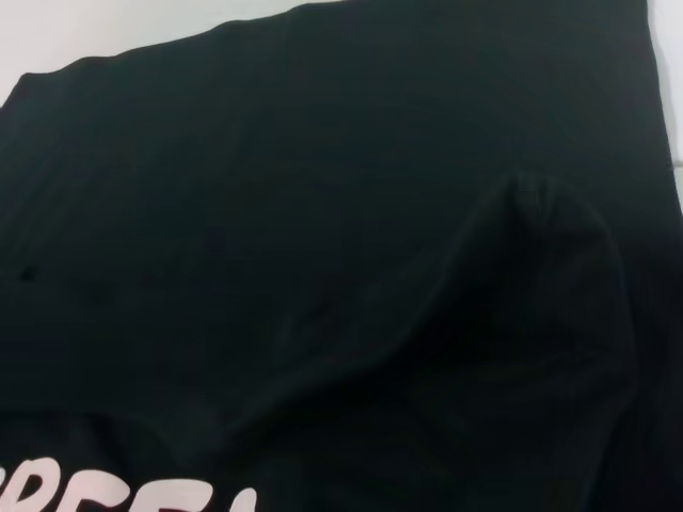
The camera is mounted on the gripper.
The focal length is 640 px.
**Question:** i need the depth for pixel (552, 356)
(in inches) Tell me briefly.
**Answer:** That's 10.4 inches.

**Question:** i need the depth for the raised wrinkle at pixel (534, 213)
(in inches) Tell me briefly.
**Answer:** That's 11.6 inches.

**Question:** i need the depth for pixel (137, 445)
(in inches) Tell me briefly.
**Answer:** That's 11.5 inches.

**Question:** i need the depth for the shirt at pixel (321, 213)
(in inches) Tell me briefly.
**Answer:** That's 14.1 inches.

**Question:** i need the depth for pixel (156, 196)
(in inches) Tell me briefly.
**Answer:** That's 16.5 inches.

